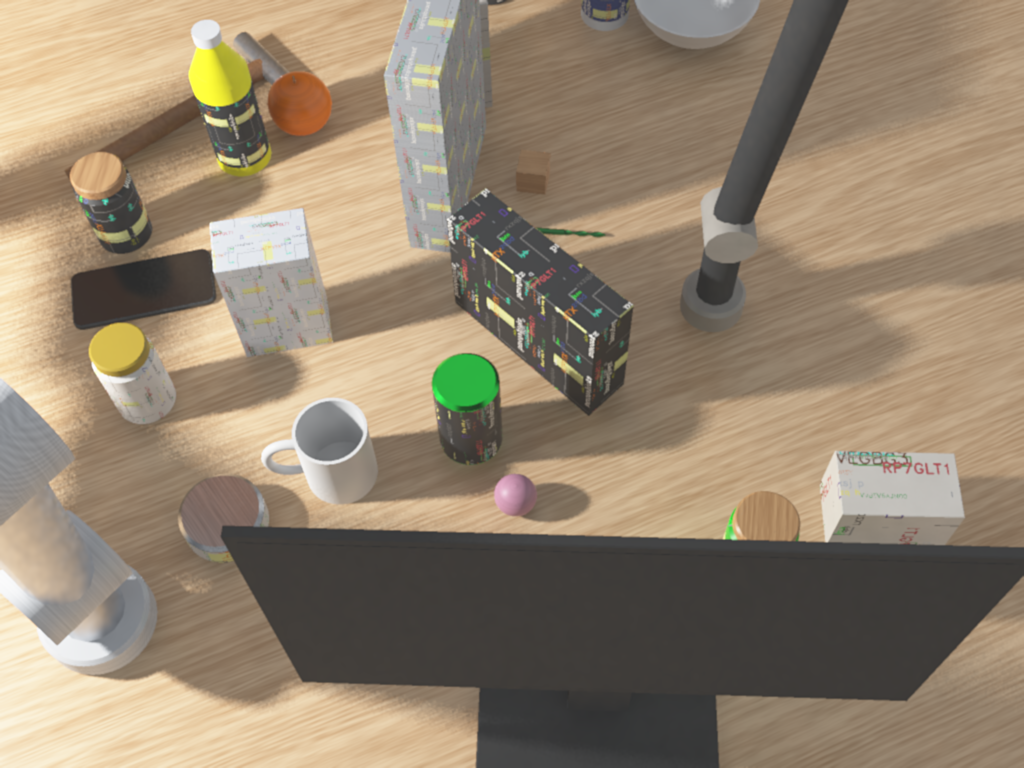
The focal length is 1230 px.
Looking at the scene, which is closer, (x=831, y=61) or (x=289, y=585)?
(x=289, y=585)

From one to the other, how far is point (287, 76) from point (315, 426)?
469 millimetres

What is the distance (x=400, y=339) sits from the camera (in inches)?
53.29

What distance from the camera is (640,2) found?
1559mm

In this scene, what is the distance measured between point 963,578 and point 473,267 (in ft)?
2.07

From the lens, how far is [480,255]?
48.83 inches

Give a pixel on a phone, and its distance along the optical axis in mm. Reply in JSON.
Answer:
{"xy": [142, 289], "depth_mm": 1383}

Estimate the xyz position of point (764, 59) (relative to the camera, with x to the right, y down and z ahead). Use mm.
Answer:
(319, -410, 1554)

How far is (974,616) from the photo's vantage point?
2.813 feet

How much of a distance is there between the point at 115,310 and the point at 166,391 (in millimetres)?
147

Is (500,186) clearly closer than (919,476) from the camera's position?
No

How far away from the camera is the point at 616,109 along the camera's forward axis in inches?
59.69

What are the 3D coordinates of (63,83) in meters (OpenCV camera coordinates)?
(-0.567, -0.380, 1.554)

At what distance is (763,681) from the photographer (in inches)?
39.55

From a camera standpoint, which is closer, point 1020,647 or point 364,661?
point 364,661

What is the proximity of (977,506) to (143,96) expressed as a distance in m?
1.09

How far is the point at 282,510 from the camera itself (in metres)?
1.25

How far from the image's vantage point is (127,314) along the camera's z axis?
136.6cm

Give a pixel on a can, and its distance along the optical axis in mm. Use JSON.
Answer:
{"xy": [217, 510], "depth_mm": 1215}
